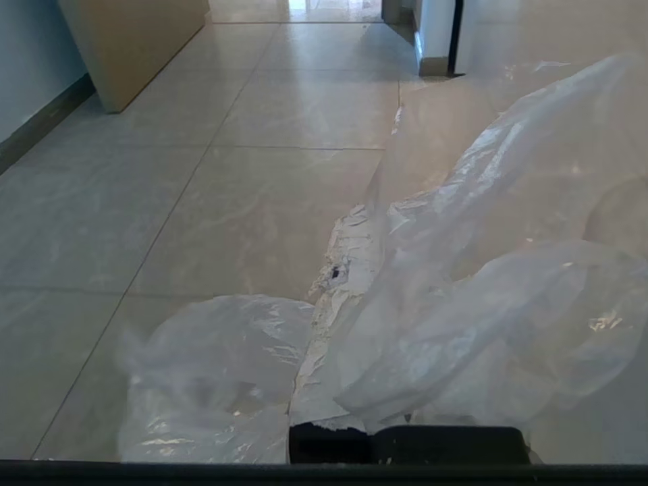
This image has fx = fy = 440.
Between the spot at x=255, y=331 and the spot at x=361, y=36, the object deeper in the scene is the spot at x=361, y=36.
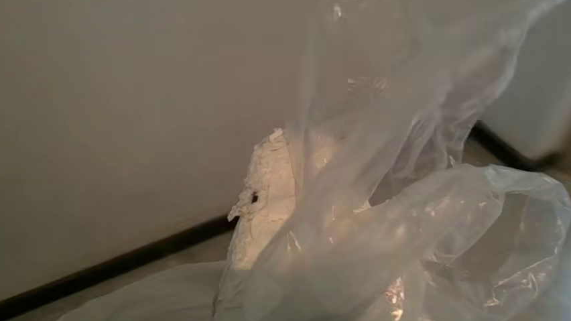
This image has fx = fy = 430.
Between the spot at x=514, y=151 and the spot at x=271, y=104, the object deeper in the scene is the spot at x=514, y=151.
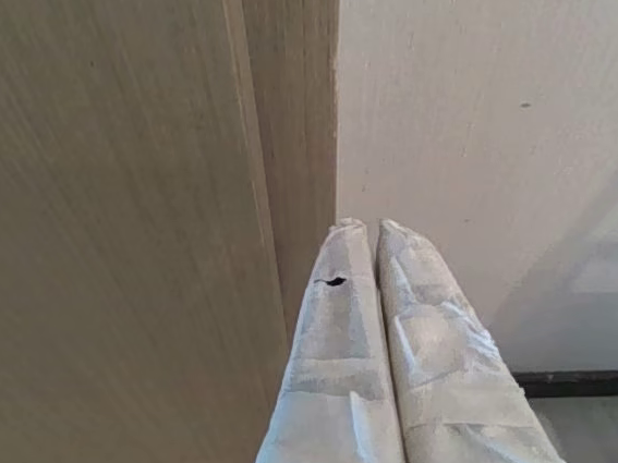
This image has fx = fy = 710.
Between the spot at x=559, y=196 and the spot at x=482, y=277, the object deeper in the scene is the spot at x=482, y=277.
